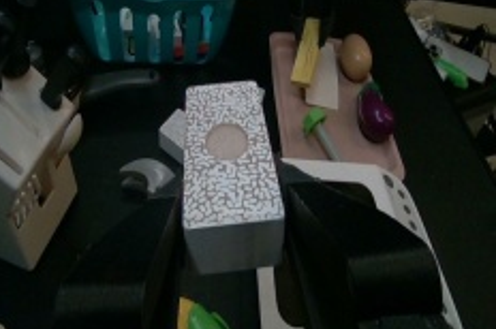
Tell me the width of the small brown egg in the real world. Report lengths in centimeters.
4.5 cm

